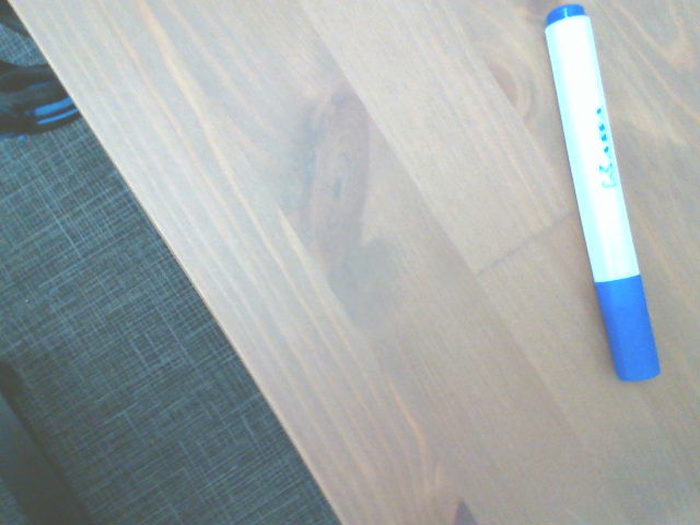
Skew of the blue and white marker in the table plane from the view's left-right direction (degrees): 80°
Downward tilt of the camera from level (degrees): 88°
